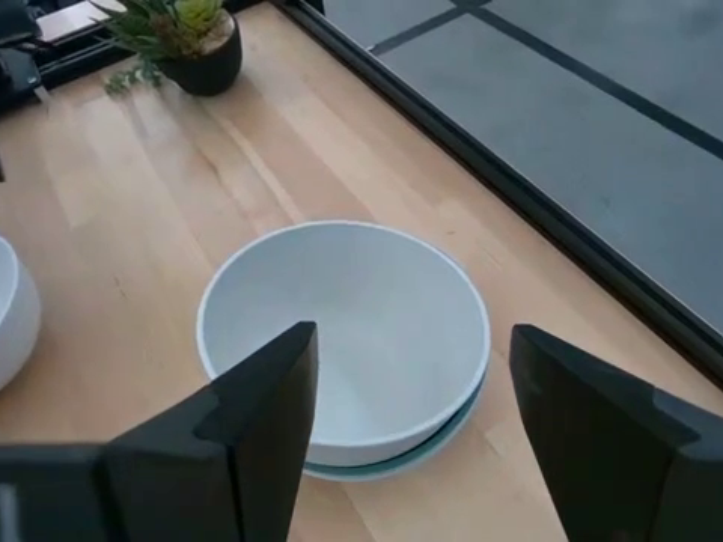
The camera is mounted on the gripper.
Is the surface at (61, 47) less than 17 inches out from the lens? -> no
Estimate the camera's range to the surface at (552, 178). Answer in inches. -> approx. 64 inches
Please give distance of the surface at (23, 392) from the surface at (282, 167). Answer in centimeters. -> approx. 29 centimeters
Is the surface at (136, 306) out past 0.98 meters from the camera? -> no
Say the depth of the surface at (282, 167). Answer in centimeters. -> approx. 48 centimeters
